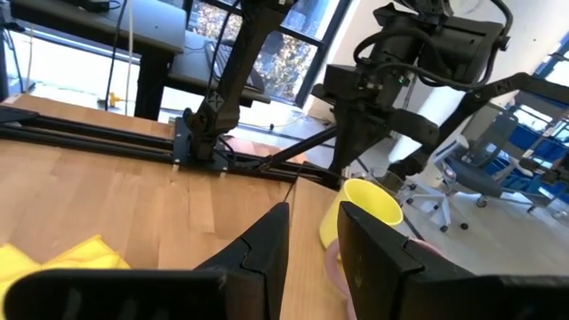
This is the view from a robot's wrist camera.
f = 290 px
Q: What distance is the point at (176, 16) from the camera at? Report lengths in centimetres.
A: The point at (176, 16) sits about 114.9 cm away.
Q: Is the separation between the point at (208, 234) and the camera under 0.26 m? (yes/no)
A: no
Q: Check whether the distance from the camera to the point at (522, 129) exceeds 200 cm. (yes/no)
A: yes
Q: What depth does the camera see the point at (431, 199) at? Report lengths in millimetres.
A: Somewhere near 2935 mm.
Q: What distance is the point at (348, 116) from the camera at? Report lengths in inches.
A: It's 15.4 in away.
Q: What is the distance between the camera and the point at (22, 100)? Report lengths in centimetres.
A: Looks like 61.6 cm.
